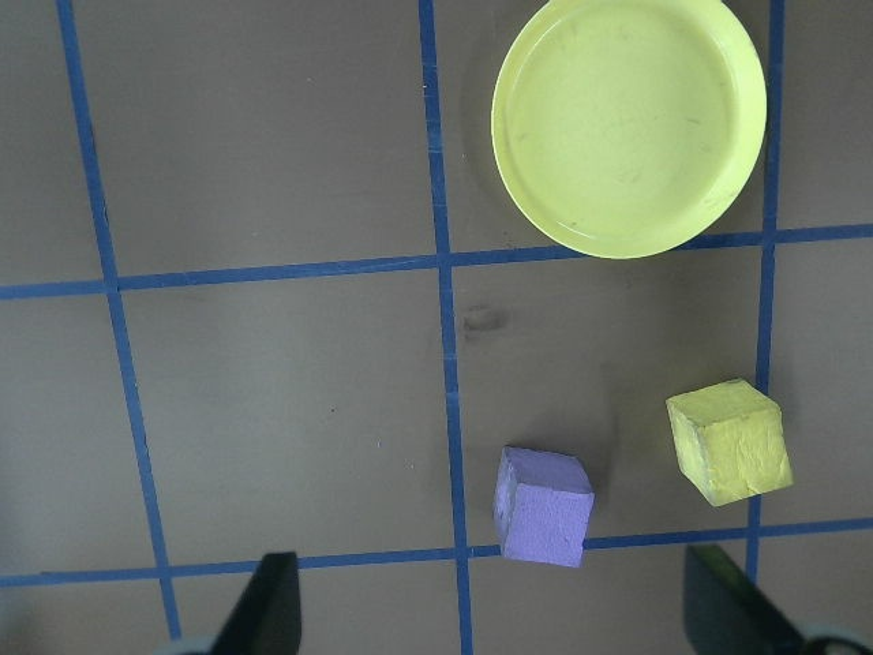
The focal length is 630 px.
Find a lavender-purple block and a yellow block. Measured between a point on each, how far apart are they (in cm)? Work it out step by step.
Lavender-purple block: at (544, 506), depth ≈ 43.1 cm
Yellow block: at (730, 440), depth ≈ 42.6 cm
Offset in the image plane ≈ 13.3 cm
Depth offset = 43.1 − 42.6 = 0.5 cm
Distance = √(offset in the image plane² + depth offset²) = √(13.3² + 0.5²) = 13.3 cm
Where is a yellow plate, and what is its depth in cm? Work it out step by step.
Position in the image: (628, 126)
Edges: (490, 129), (764, 129)
Size in pixels = 764 − 490 = 274 px
Actual size ≈ 18.4 cm
Depth = focal length × actual size / size in pixels = 630 × 18.4 / 274 = 42.3 cm
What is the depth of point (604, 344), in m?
0.472
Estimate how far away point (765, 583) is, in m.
0.519
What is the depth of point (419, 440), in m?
0.487
